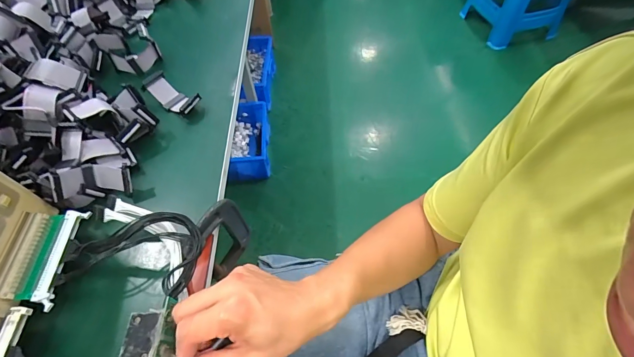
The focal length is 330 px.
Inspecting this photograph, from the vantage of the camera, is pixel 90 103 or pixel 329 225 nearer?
pixel 90 103

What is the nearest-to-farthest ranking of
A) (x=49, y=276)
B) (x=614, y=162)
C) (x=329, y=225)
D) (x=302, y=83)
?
1. (x=614, y=162)
2. (x=49, y=276)
3. (x=329, y=225)
4. (x=302, y=83)

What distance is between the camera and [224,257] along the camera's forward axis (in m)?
0.483

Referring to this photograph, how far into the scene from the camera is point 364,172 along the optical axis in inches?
52.53

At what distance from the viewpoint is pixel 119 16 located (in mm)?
664

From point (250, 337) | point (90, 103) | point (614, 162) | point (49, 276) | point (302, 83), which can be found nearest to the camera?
point (614, 162)

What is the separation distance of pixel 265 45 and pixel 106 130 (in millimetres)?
1264

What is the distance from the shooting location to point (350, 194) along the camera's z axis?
1.303 m

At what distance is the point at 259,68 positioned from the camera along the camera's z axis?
160.8 cm

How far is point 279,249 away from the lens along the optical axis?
1.194 metres

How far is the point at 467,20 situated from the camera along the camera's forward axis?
6.042 feet

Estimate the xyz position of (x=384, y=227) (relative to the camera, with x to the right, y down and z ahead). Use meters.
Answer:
(0.087, 0.063, 0.420)

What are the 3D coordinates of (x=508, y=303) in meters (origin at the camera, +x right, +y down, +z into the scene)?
(0.161, 0.105, 0.275)

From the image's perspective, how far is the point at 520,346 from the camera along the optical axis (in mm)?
257

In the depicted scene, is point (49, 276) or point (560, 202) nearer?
point (560, 202)

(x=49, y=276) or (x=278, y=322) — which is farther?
(x=49, y=276)

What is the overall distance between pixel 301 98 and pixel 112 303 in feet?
4.505

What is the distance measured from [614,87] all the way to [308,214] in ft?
3.627

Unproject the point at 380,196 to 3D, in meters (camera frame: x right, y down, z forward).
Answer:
(0.256, 0.072, 1.315)

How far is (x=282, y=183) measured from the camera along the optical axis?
4.374 feet

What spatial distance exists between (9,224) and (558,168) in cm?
52.0

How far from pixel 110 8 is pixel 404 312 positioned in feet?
2.522

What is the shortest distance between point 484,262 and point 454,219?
75 millimetres
